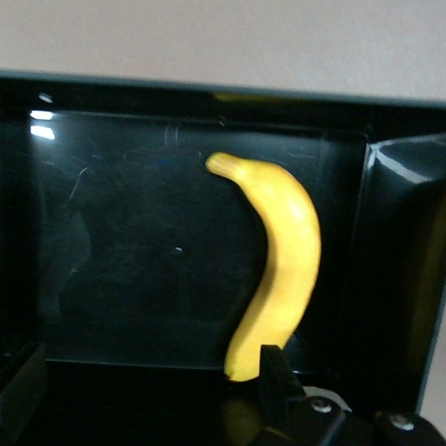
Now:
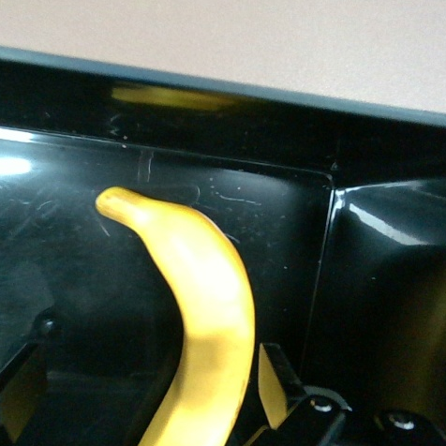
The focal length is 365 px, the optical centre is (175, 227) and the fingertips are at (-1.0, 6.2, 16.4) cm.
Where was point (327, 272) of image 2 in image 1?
[364, 203]
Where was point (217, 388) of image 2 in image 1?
[294, 291]
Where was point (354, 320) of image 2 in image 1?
[384, 234]
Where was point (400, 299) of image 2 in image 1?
[413, 216]
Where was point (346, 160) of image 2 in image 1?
[379, 123]
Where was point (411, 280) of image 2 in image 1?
[420, 203]
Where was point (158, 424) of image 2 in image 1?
[253, 314]
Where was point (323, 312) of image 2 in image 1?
[362, 231]
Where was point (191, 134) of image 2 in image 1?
[268, 115]
